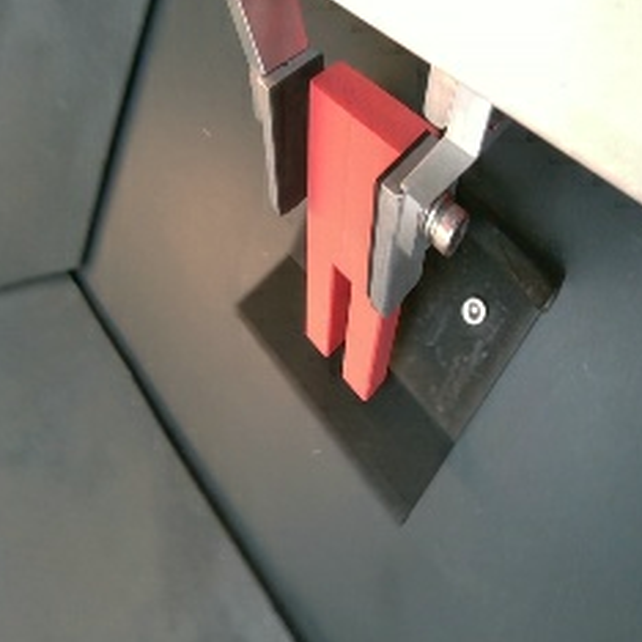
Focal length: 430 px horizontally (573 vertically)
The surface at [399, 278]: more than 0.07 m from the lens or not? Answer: yes
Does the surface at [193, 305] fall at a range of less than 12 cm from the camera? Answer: no
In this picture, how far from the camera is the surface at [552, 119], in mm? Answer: The depth is 66 mm.
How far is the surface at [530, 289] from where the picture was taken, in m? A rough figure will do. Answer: Maybe 0.13 m.
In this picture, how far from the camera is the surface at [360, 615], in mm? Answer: 255 mm or so.
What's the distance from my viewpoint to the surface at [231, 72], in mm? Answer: It's roughly 266 mm from the lens.
